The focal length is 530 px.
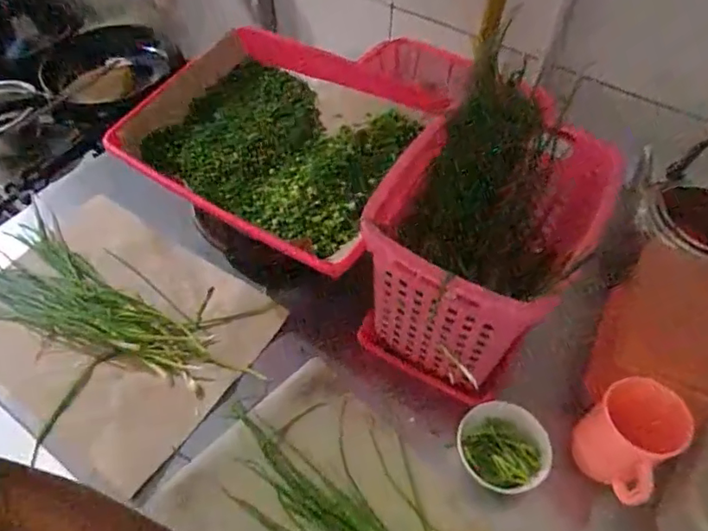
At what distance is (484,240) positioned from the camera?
0.644m

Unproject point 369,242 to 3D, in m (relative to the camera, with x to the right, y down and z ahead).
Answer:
(0.014, -0.022, 0.507)

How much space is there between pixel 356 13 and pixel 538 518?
1.072 m

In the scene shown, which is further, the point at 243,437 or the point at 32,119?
the point at 32,119

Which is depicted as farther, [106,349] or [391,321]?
[106,349]

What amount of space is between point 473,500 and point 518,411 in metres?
0.105

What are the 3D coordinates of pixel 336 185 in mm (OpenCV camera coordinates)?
(-21, -93, 619)

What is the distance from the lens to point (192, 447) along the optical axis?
589 mm

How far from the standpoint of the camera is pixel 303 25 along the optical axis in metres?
1.259

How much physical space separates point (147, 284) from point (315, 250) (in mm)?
276

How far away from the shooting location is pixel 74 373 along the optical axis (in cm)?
64.0

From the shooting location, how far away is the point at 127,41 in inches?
43.83

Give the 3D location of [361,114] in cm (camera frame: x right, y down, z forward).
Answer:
(1.0, -19.8, 70.1)

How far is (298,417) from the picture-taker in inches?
23.52

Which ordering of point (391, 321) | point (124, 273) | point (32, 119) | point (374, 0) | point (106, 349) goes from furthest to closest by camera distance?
1. point (374, 0)
2. point (32, 119)
3. point (124, 273)
4. point (106, 349)
5. point (391, 321)

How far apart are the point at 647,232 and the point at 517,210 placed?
0.147m

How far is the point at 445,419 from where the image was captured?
0.605 m

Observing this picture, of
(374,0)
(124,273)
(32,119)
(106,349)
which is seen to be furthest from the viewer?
(374,0)

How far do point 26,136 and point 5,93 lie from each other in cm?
11.9

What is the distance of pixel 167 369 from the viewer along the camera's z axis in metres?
0.632

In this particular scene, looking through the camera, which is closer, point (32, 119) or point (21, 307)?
point (21, 307)

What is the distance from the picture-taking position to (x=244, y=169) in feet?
2.136

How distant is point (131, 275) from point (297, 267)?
0.754ft
